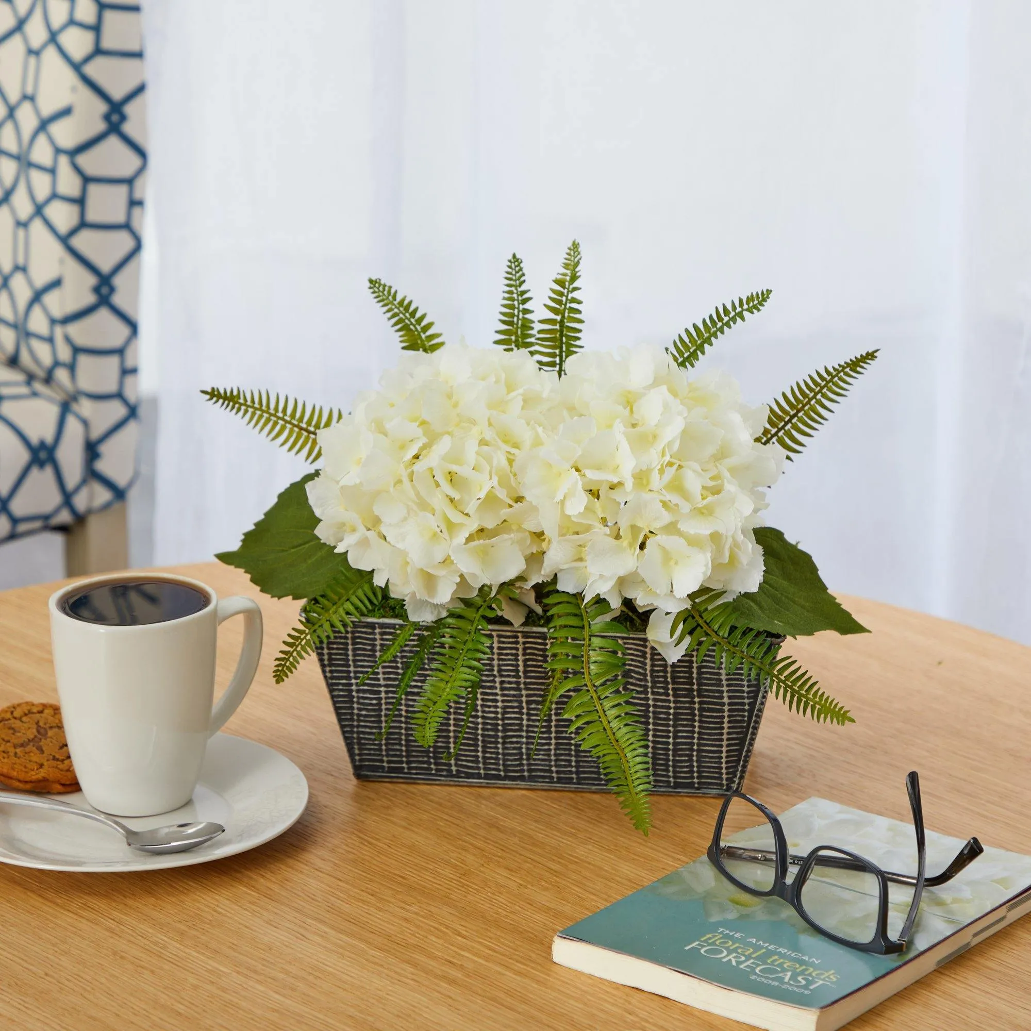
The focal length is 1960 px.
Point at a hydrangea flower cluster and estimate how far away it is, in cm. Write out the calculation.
Position in the image: (546, 480)
Edges: (319, 476), (769, 484)
Apparent size = √((769 − 319)² + (484 − 476)²) = 450 px
Physical size ≈ 22.4 cm
Depth = focal length × physical size ÷ apparent size = 1960 × 22.4 ÷ 450 = 97.6 cm
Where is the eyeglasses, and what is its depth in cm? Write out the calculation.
Position in the image: (825, 873)
Edges: (709, 844), (919, 898)
Apparent size = √((919 − 709)² + (898 − 844)²) = 217 px
Physical size ≈ 10.3 cm
Depth = focal length × physical size ÷ apparent size = 1960 × 10.3 ÷ 217 = 93.0 cm
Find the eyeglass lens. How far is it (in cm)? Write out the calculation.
Position in the image: (747, 838)
Edges: (738, 798), (758, 891)
Apparent size = √((758 − 738)² + (891 − 798)²) = 95 px
Physical size ≈ 4.7 cm
Depth = focal length × physical size ÷ apparent size = 1960 × 4.7 ÷ 95 = 97.0 cm
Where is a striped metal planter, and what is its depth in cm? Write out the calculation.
Position in the image: (510, 715)
Edges: (334, 706), (758, 728)
Apparent size = √((758 − 334)² + (728 − 706)²) = 425 px
Physical size ≈ 22.6 cm
Depth = focal length × physical size ÷ apparent size = 1960 × 22.6 ÷ 425 = 104.2 cm
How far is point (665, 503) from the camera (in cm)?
96.5
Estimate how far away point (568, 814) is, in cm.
103.1
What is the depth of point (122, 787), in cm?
98.0
